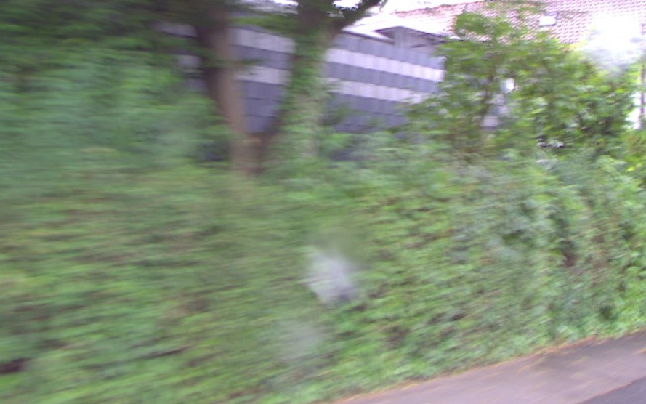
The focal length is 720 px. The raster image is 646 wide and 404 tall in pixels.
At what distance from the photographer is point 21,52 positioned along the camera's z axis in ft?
15.7

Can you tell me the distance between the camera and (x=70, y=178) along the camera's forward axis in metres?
3.75

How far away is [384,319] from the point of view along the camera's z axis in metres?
5.63

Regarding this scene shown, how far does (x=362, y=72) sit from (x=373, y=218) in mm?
5438

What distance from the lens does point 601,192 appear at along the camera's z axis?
8.83m

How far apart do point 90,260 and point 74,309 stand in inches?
11.0

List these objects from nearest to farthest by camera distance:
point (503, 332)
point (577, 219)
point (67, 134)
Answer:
1. point (67, 134)
2. point (503, 332)
3. point (577, 219)

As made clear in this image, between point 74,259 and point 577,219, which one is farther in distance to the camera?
point 577,219

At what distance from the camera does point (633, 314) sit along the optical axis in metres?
9.27

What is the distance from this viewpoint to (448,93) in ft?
29.8

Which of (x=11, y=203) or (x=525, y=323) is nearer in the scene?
(x=11, y=203)

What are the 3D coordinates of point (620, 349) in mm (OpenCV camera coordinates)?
(3065, 1485, 7861)

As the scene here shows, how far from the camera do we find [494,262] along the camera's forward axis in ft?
21.9

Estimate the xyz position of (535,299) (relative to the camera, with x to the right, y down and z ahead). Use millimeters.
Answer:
(2072, 933, 7375)

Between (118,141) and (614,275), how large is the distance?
6.43m

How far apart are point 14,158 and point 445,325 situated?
4.08 m

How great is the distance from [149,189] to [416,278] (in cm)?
259

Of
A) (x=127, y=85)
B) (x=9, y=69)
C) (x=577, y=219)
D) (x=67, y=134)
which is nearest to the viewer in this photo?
(x=67, y=134)

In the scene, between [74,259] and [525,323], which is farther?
[525,323]

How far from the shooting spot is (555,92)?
31.1 feet

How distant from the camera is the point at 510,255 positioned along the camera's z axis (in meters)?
6.80

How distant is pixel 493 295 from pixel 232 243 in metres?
3.12

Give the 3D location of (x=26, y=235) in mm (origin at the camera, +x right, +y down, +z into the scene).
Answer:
(-1483, 162, 3465)
